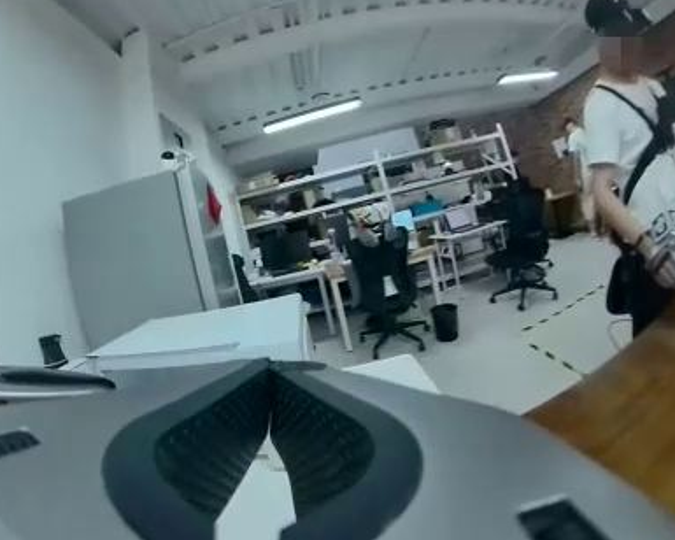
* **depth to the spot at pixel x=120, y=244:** 71.3 cm
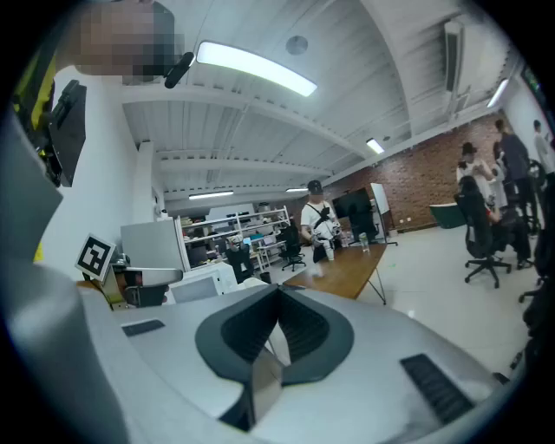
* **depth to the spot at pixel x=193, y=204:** 382.4 cm
